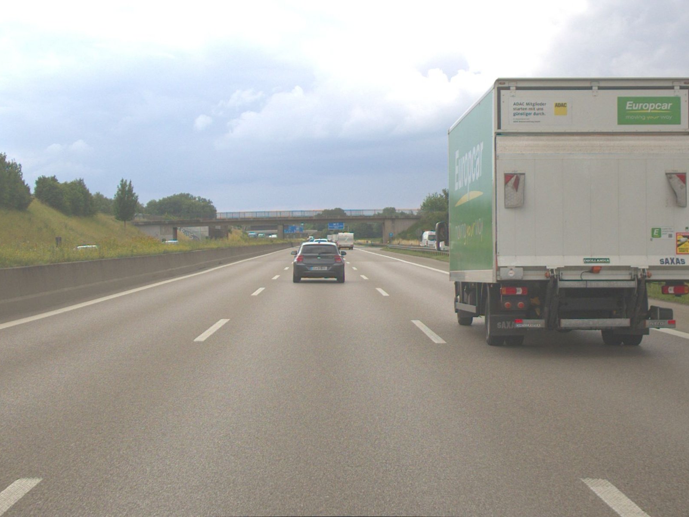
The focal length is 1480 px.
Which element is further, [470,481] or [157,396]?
[157,396]

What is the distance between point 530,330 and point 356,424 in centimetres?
763

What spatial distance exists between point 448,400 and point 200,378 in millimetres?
3052

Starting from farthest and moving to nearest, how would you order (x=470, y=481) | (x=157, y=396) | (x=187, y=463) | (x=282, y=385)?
(x=282, y=385)
(x=157, y=396)
(x=187, y=463)
(x=470, y=481)

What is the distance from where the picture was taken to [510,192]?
17393 millimetres

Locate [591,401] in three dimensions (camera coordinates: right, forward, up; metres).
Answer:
(2.30, 13.79, -1.32)

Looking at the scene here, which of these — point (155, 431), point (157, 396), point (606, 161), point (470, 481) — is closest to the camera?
point (470, 481)

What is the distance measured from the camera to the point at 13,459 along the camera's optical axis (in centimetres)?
1011

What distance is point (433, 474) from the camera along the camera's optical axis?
9524mm

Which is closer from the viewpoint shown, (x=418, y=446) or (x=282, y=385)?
(x=418, y=446)

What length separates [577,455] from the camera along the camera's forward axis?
33.9 ft

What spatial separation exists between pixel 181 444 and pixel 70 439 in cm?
85

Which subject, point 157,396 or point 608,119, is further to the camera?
point 608,119

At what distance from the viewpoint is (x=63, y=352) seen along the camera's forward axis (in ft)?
63.2

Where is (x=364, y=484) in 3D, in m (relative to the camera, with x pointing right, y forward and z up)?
(0.12, 9.09, -1.38)

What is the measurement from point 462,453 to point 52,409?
4.20 metres

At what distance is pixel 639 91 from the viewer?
17.3 metres

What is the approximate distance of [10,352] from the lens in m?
19.2

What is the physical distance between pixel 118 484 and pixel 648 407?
5.85 metres

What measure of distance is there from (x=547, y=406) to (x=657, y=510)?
16.6 feet

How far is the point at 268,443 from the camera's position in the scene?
430 inches

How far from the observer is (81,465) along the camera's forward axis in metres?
9.86

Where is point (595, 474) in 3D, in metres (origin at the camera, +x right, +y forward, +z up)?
(1.62, 9.52, -1.38)
